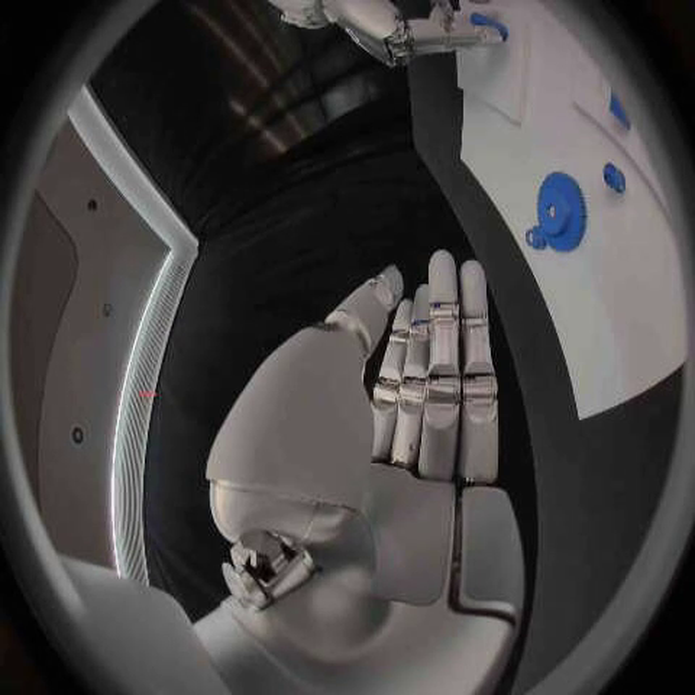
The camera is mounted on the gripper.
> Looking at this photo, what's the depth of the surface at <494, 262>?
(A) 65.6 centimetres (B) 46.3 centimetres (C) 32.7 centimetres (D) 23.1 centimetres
(D) 23.1 centimetres
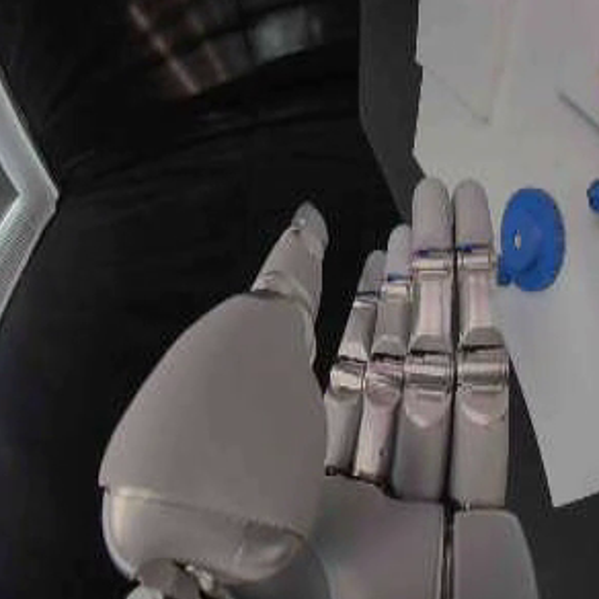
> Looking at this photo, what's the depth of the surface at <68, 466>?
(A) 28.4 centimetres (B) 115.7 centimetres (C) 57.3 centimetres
(C) 57.3 centimetres
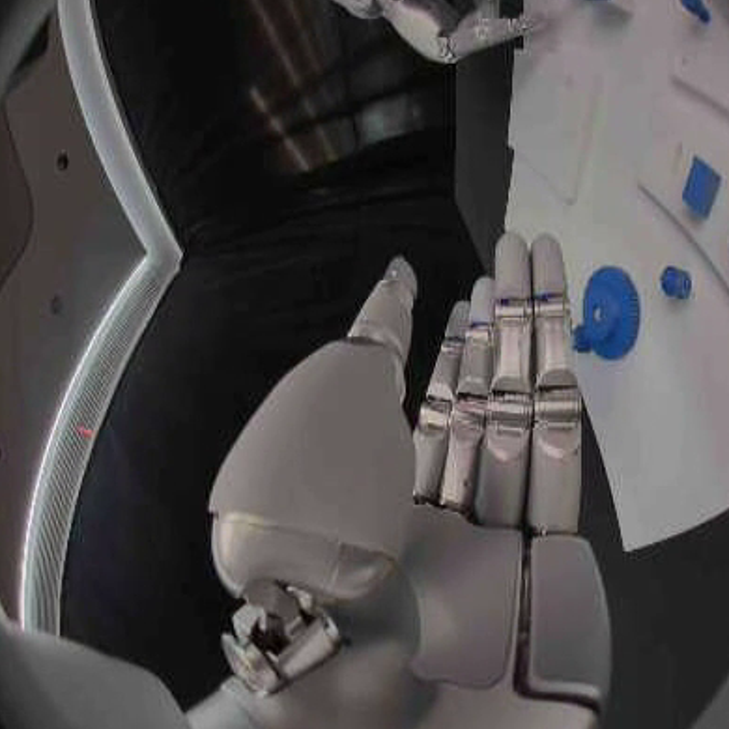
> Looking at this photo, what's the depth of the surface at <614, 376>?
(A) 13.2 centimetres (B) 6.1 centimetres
(A) 13.2 centimetres
